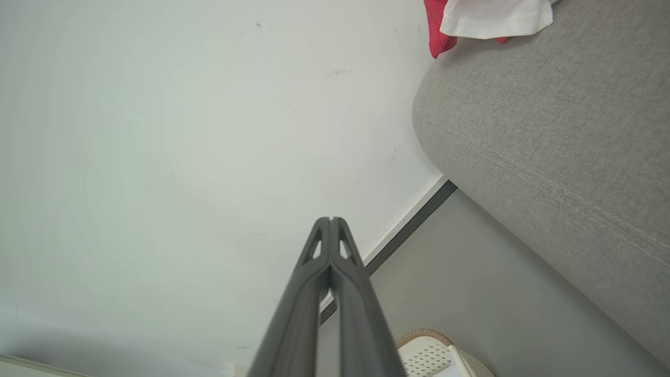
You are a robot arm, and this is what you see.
Operator: Report the depth difference of the spot at column 515, row 250 with respect to the seat at column 549, row 130.
Robot: 31 cm
Operator: How far does the camera sit from the spot at column 268, row 118?
Robot: 53 cm
Operator: What is the direct line distance between the spot at column 287, row 209 and the seat at column 549, row 130?
Robot: 54 cm
Operator: Please report the distance between the lens and the spot at column 175, row 199.
Robot: 59 cm
